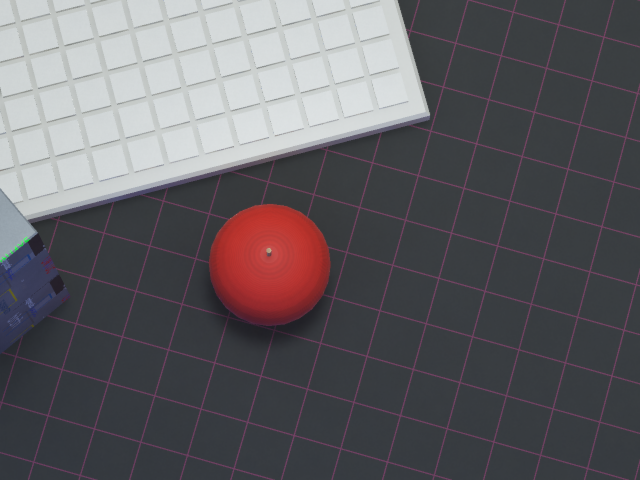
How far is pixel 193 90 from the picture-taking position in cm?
134.9

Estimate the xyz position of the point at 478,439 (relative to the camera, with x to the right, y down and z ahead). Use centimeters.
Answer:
(8.2, 10.4, 133.1)

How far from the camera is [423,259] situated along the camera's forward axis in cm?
134.9

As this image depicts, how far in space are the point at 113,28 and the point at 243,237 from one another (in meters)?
0.144

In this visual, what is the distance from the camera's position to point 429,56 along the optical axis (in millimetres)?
1371

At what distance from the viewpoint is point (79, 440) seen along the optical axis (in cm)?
132.9

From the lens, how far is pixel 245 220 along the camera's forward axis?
4.271 ft

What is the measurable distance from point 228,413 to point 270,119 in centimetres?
15.6

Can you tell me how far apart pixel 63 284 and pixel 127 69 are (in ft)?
0.413

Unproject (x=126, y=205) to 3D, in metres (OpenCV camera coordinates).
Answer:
(-0.102, -0.018, 1.354)

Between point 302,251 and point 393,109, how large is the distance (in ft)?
0.344

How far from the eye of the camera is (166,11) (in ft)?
4.462

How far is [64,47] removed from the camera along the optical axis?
135.6 centimetres

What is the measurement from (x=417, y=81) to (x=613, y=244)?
0.135 m

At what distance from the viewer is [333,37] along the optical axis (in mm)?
1355

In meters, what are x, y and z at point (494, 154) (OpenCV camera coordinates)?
(0.093, -0.045, 1.361)

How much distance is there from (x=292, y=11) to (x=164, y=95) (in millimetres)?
81

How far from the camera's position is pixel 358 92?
1.349 m
